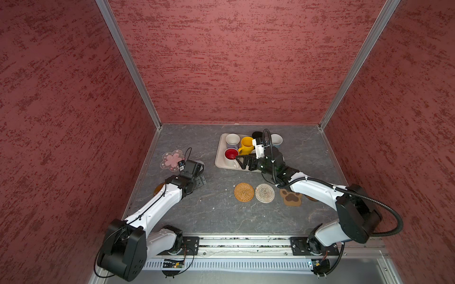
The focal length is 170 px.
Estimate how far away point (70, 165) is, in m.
0.595
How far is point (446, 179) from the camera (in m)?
0.541
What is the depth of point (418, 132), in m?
0.620
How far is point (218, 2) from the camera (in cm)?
71.0
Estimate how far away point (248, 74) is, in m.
0.962
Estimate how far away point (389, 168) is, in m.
0.734
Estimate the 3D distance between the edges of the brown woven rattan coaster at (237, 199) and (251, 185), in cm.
10.6
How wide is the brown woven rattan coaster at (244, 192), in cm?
10.2
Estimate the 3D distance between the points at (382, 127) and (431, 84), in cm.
22.9
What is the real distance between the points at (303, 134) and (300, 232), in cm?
63.4
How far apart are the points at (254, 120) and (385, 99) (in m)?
0.714
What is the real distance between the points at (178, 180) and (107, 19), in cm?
77.2
